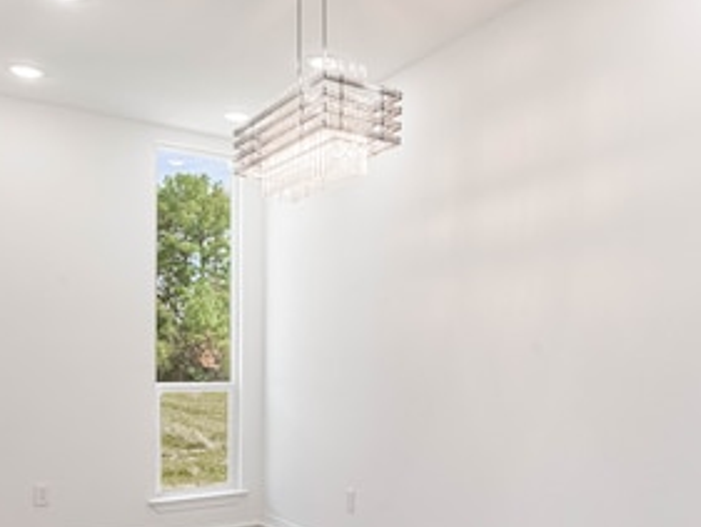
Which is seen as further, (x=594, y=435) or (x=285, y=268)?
(x=285, y=268)

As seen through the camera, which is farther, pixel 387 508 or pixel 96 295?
pixel 96 295

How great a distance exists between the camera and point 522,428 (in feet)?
10.5

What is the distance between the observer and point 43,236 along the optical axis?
513 cm

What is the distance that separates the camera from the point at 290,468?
16.9 feet

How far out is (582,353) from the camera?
291 cm

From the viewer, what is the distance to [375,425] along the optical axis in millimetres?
4236

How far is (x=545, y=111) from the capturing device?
324cm

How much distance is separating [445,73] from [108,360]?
2855 mm

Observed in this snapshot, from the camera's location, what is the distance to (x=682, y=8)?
8.68 feet

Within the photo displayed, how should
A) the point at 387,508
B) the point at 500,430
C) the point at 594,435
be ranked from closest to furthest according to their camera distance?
the point at 594,435
the point at 500,430
the point at 387,508

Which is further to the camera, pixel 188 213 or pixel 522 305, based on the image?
pixel 188 213

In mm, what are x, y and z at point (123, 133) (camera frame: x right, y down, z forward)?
(-1400, -792, 5418)

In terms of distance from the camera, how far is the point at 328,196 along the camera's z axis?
489cm

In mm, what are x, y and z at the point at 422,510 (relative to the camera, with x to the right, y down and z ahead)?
(371, 1260, 3772)

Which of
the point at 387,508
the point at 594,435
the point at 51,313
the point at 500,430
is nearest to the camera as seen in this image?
the point at 594,435

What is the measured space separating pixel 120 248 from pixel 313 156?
2.73 meters

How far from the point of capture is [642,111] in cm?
276

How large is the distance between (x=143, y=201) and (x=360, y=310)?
181cm

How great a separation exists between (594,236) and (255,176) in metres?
1.43

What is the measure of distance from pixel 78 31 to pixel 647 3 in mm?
2627

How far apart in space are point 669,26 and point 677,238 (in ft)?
2.47

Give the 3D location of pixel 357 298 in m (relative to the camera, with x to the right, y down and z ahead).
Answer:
(0.07, 0.22, 4.52)
